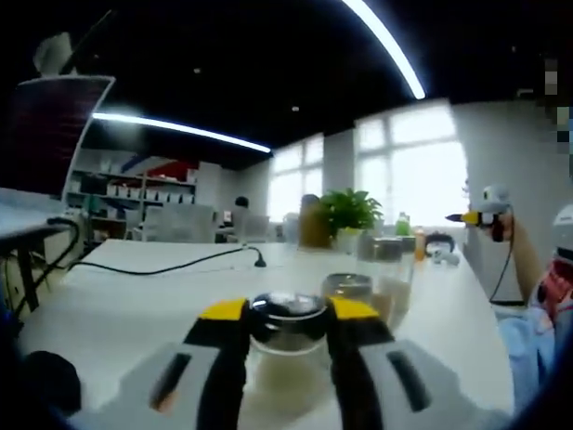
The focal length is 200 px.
**Quick one: depth of pixel x=260, y=165?**
5.1 metres.

**Camera-to-pixel x=188, y=190 range?**
4.6 metres.

**Given 0.2 metres, is the seasoning bottle seen at x=285, y=344 nearer the camera than that? Write 1 for yes and 0 for no.**
1

**Of the two, pixel x=308, y=151 and pixel x=405, y=99, which is closest to the camera?**
Pixel x=405, y=99.

